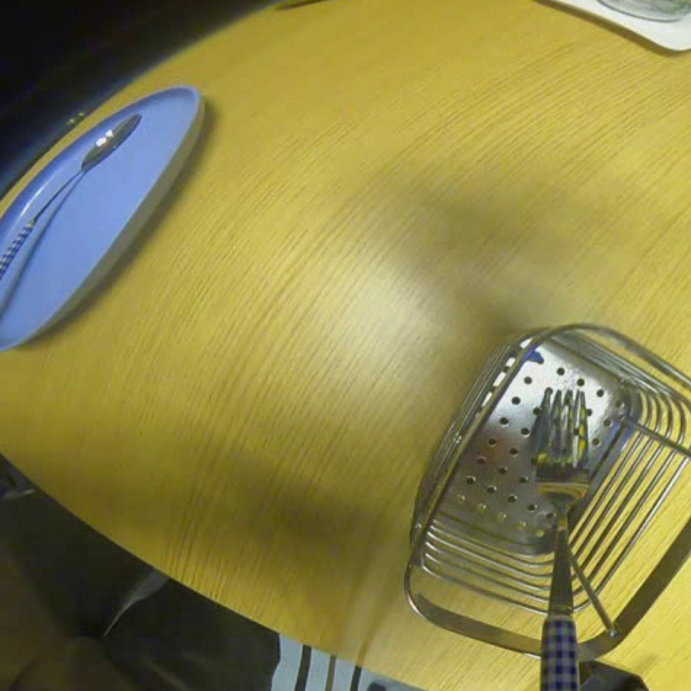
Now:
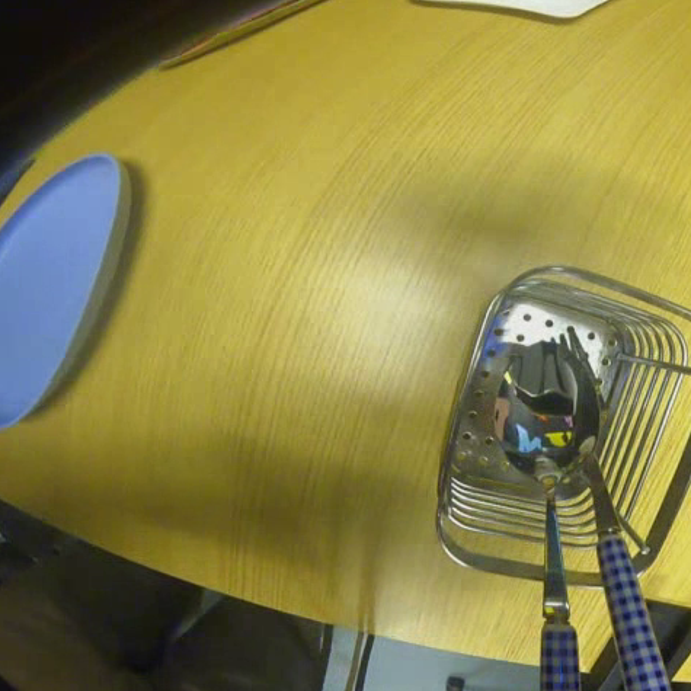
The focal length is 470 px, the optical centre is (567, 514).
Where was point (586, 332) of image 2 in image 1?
[596, 388]
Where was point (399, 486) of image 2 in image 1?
[363, 512]
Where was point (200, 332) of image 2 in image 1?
[203, 300]
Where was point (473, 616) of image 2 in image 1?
[415, 648]
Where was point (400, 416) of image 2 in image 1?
[383, 437]
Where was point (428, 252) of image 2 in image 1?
[457, 268]
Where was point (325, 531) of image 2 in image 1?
[279, 539]
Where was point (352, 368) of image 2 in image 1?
[346, 376]
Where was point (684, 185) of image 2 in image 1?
out of view
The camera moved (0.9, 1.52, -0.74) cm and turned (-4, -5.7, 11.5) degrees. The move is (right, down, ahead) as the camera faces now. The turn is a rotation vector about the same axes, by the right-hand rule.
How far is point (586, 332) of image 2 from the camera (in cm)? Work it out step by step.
In image 1: (596, 388)
Lens distortion: too large to triangulate
Depth ≈ 19.8 cm
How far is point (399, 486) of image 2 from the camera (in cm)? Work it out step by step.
In image 1: (363, 512)
Lens distortion: too large to triangulate
Depth ≈ 22.3 cm
